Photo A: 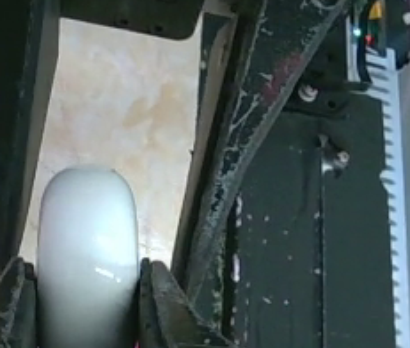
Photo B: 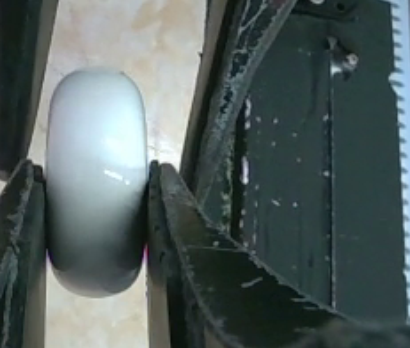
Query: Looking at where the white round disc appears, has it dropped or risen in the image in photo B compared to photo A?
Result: Risen.
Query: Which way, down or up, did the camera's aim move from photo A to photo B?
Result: Down.
